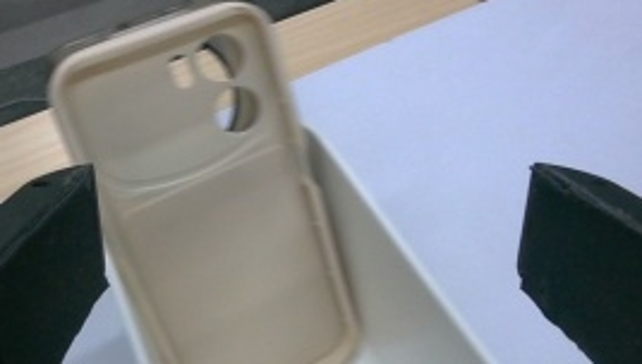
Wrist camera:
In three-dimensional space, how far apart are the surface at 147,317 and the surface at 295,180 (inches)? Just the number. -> 3.1
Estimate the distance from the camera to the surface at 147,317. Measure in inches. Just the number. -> 7.7
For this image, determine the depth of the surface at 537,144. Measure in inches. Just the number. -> 13.7
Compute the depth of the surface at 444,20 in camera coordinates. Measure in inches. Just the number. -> 17.2
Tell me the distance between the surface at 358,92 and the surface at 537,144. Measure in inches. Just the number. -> 4.8
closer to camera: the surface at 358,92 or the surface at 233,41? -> surface at 233,41
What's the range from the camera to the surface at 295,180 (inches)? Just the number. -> 8.6
